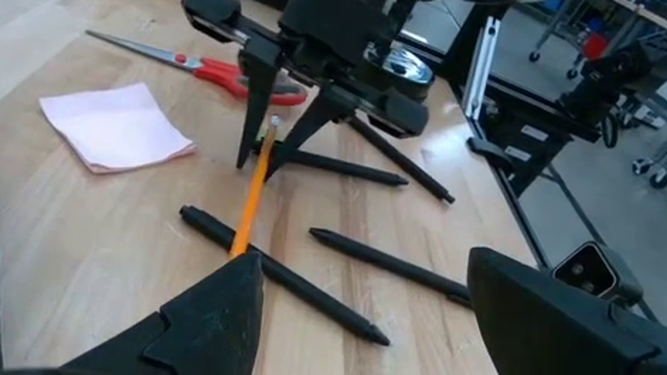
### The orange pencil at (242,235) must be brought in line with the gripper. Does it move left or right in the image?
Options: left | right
right

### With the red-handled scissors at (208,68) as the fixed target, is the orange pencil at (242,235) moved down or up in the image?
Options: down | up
up

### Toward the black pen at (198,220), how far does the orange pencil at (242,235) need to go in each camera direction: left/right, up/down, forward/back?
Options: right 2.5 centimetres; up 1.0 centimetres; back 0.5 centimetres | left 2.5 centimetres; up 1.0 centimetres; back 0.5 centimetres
left 2.5 centimetres; up 1.0 centimetres; back 0.5 centimetres

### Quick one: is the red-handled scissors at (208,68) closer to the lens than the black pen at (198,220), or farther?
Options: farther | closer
farther

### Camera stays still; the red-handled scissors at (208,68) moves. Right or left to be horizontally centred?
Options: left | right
right

